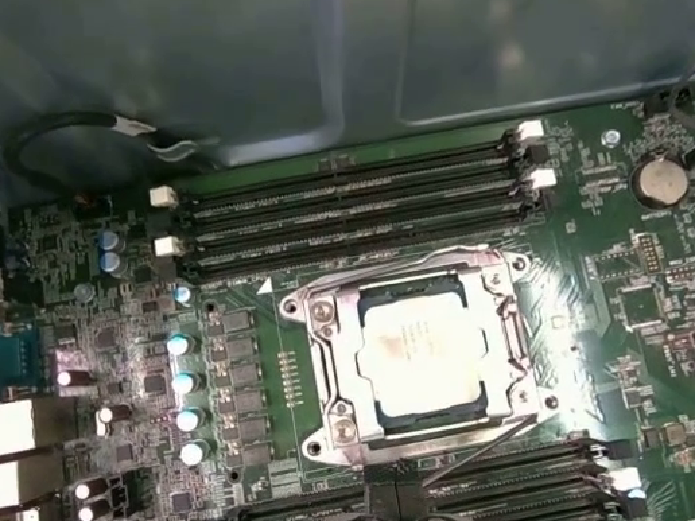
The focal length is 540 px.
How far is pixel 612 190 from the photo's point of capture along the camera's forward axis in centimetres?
22.3

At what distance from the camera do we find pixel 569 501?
19.3 centimetres

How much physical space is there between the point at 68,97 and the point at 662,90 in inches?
8.98

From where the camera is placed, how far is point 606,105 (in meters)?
0.231

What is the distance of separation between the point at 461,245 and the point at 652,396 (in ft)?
0.315

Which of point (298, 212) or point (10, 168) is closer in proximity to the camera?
point (10, 168)

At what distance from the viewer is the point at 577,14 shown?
0.168 metres

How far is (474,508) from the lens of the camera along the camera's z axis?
19.5 cm

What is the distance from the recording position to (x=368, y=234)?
21.8 centimetres

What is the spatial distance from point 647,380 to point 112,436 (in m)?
0.211

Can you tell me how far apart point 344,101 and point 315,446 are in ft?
0.428

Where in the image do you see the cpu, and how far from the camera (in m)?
(422, 358), 0.202 m

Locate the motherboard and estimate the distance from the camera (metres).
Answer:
(687, 287), 0.214 metres

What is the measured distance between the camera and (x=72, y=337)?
0.214 m

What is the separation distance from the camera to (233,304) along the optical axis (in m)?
0.216

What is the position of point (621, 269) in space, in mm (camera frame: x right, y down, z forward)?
(113, 4, 216)

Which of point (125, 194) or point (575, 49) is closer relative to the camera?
point (575, 49)

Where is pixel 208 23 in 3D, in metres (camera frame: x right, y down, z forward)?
(-0.037, -0.064, 0.146)

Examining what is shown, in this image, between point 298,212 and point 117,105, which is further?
point 298,212
